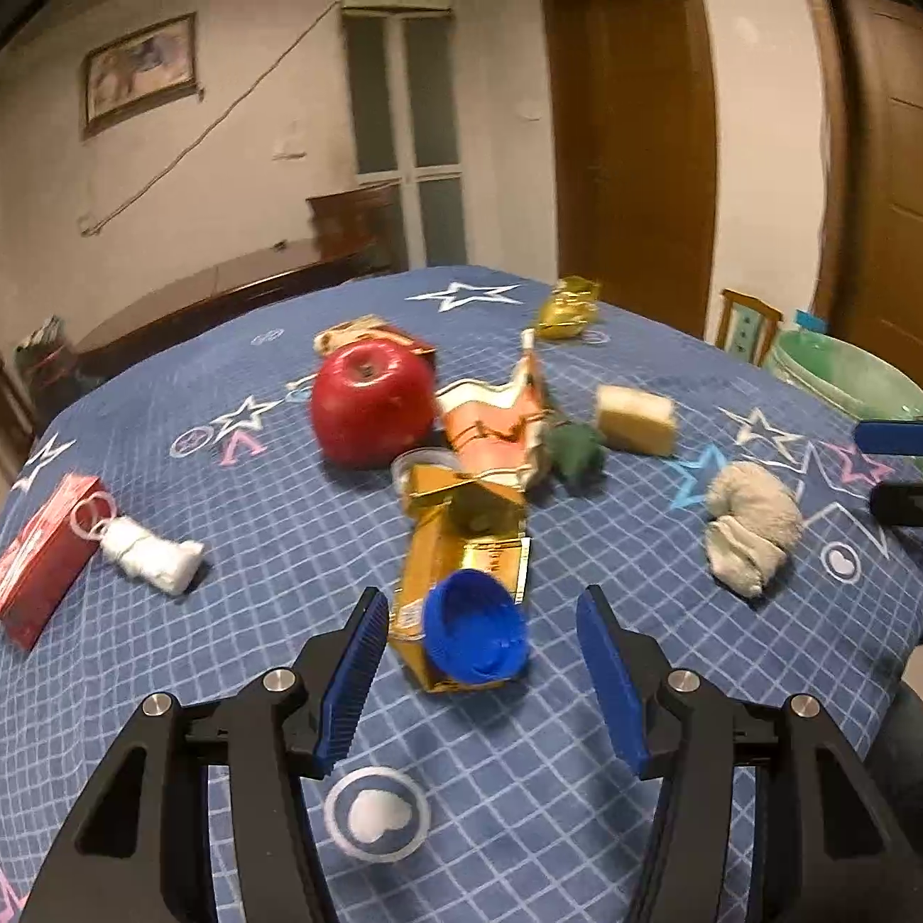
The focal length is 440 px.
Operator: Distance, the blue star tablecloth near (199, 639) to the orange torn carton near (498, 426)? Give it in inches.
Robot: Roughly 7.0 inches in a straight line.
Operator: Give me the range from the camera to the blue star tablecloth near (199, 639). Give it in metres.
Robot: Maybe 0.151 metres.
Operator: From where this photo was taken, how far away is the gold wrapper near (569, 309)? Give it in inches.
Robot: Maybe 15.0 inches.
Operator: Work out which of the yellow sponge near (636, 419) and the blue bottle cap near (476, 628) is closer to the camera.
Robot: That's the blue bottle cap.
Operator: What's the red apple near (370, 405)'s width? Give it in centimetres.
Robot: Probably around 7.1 centimetres.
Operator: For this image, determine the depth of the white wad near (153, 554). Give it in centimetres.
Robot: 17.4 centimetres from the camera.
